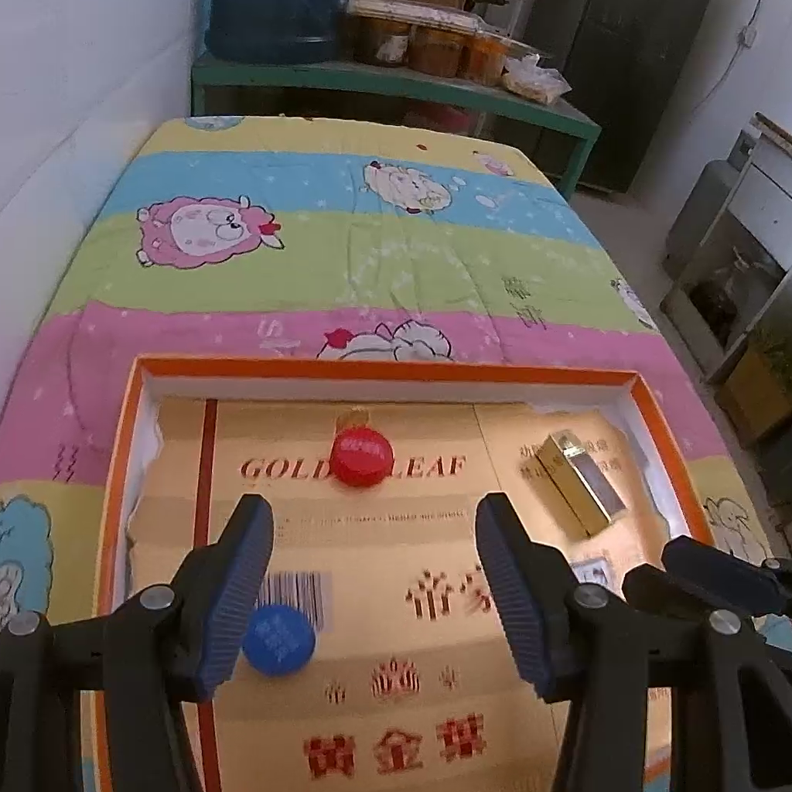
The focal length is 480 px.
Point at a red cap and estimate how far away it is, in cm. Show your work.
Location: (360, 456)
Edge pixels: (329, 456), (394, 456)
Size in pixels = 394 − 329 = 65 px
Real size ≈ 3.1 cm
Distance = focal length × real size ÷ size in pixels = 480 × 3.1 ÷ 65 = 22.9 cm
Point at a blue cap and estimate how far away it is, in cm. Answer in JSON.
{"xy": [279, 638], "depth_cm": 16.0}
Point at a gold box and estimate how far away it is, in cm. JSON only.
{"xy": [581, 483], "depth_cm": 23.3}
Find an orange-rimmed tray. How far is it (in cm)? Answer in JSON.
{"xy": [384, 371], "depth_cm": 24.9}
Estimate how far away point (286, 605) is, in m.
0.17
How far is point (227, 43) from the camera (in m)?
0.67
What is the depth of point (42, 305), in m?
0.28
